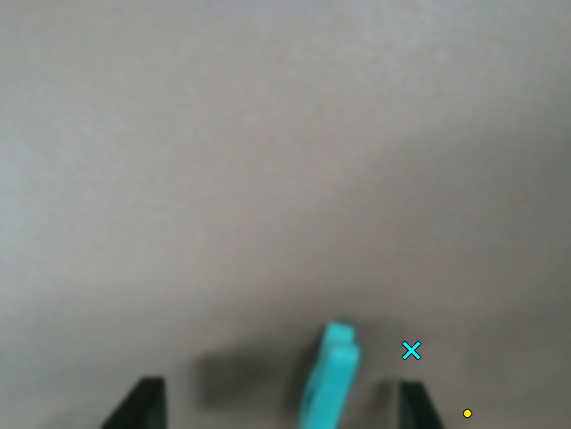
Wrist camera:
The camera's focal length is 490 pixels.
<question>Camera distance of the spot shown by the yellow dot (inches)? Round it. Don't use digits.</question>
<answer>six inches</answer>
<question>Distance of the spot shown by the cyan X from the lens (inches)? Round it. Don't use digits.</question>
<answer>six inches</answer>
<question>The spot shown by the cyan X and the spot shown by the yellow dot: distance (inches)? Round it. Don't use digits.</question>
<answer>one inch</answer>
